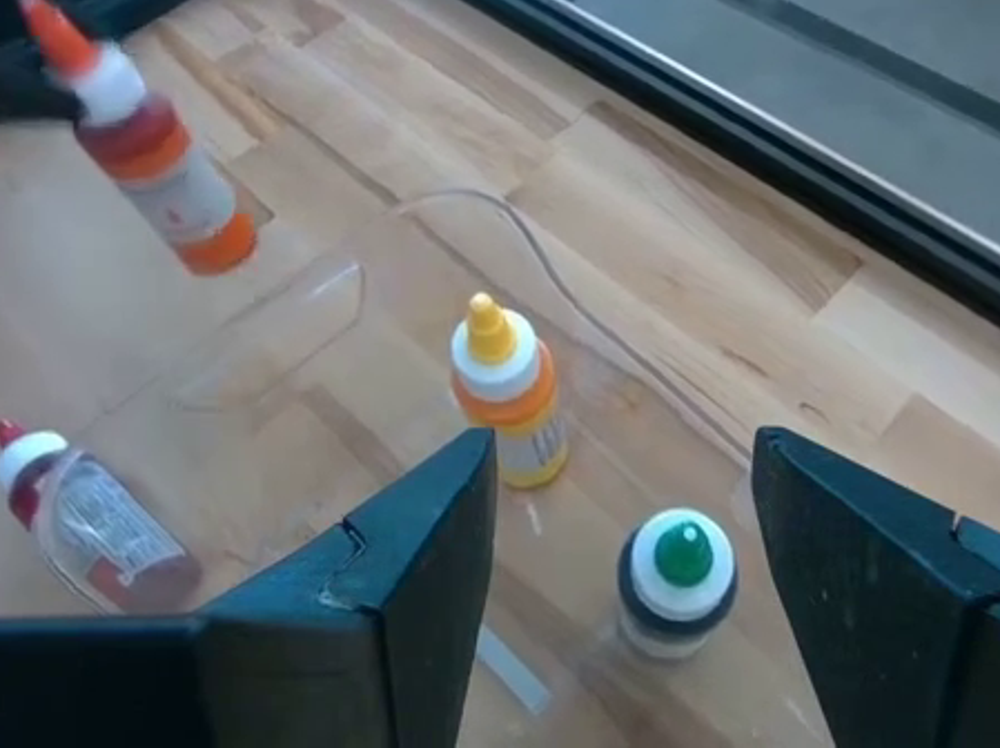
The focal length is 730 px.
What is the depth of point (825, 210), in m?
0.362
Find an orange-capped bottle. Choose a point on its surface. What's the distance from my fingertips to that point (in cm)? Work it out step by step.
Where the fingertips would meet: pixel (642, 470), depth ≈ 10.9 cm
Orange-capped bottle: pixel (132, 134), depth ≈ 25.3 cm
Ahead = object depth − fingertip depth = 25.3 − 10.9 = 14.4 cm
Right of the fingertips ≈ -16.6 cm
Down from the fingertips ≈ -9.3 cm
Straight-line distance = √(ahead² + right² + down²) = √(14.4² + (-16.6)² + (-9.3)²) = 23.9 cm
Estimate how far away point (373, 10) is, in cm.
46.5
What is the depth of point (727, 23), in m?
1.710
